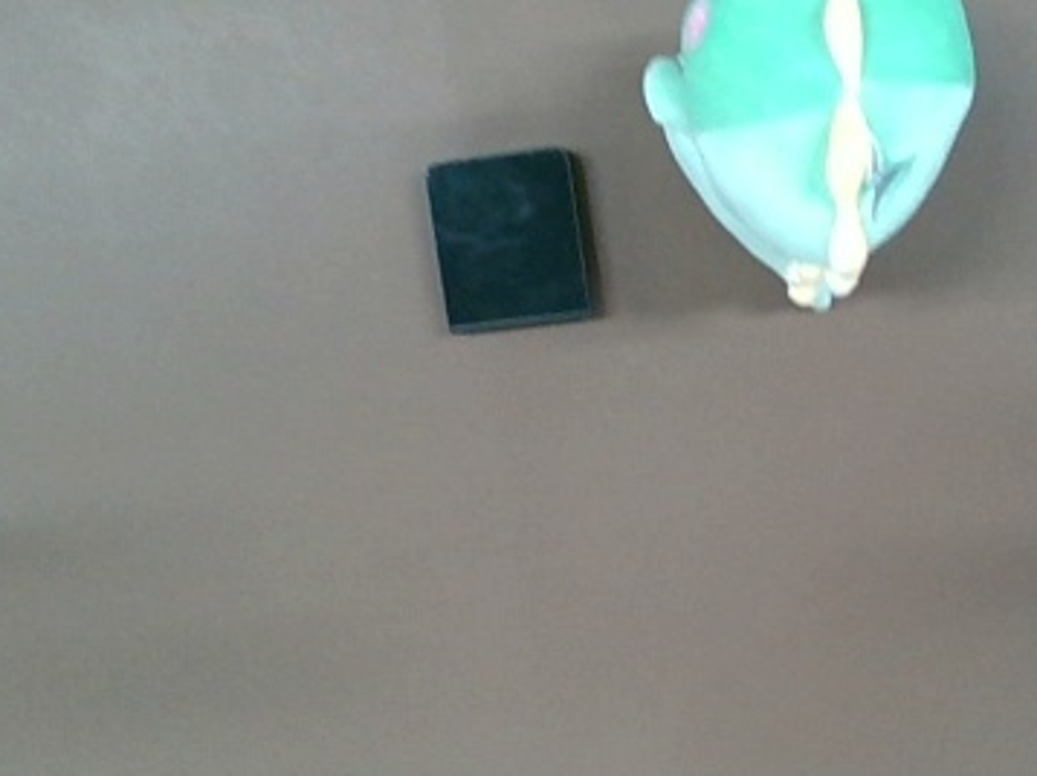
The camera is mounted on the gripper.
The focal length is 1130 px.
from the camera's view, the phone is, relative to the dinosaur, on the left.
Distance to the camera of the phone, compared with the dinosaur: farther.
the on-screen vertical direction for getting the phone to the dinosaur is up
